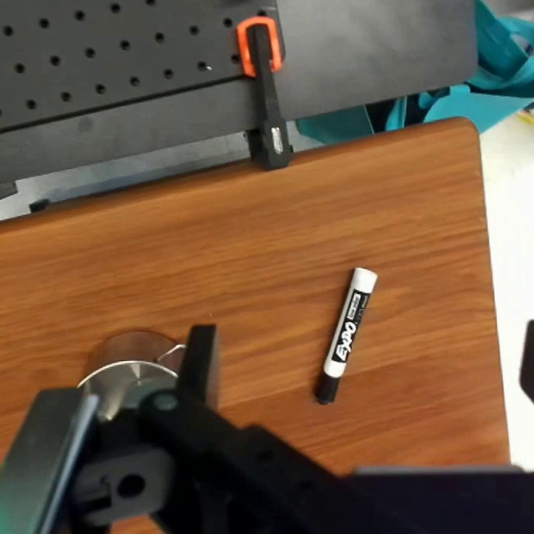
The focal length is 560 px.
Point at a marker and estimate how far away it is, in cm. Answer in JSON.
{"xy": [347, 335], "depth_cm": 47.5}
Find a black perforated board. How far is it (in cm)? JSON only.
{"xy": [91, 69], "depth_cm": 41.4}
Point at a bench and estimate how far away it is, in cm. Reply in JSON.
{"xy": [276, 223], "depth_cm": 45.2}
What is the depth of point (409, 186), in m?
0.457
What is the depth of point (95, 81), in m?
0.417
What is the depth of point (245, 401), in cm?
49.2
